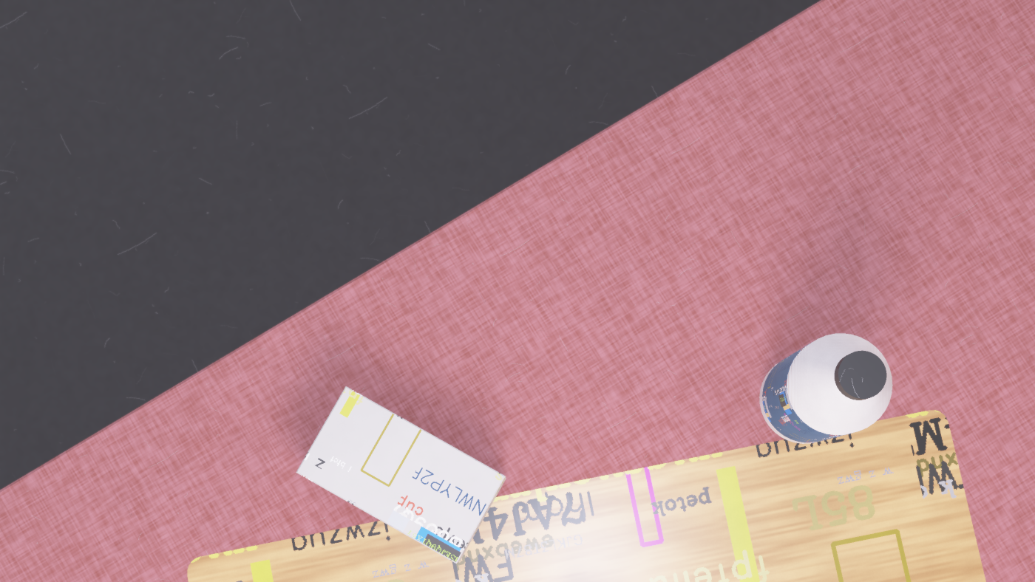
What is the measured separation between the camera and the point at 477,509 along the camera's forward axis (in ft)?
3.682

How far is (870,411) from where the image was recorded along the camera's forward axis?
1044 mm

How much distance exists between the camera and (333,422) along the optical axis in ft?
3.709

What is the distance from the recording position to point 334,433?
113.0 cm

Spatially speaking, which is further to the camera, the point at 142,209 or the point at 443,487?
the point at 142,209

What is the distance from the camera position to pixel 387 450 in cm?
112.8

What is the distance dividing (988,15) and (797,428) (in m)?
0.375

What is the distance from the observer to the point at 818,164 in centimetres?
123.3

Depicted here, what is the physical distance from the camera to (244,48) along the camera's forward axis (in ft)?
7.297

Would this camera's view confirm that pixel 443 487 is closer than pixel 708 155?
Yes

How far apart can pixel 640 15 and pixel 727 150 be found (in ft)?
3.391

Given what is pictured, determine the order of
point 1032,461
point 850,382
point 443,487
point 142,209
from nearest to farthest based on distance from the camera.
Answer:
point 850,382
point 443,487
point 1032,461
point 142,209

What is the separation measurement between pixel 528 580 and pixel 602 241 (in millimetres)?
259

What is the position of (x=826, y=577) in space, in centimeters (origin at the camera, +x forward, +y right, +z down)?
(118.9, 22.7, 21.1)

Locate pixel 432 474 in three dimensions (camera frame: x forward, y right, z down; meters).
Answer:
(1.126, -0.059, 0.128)

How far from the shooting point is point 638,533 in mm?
1193

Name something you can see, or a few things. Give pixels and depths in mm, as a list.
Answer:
- box (401, 475): 1126 mm

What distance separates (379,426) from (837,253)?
37.1 centimetres
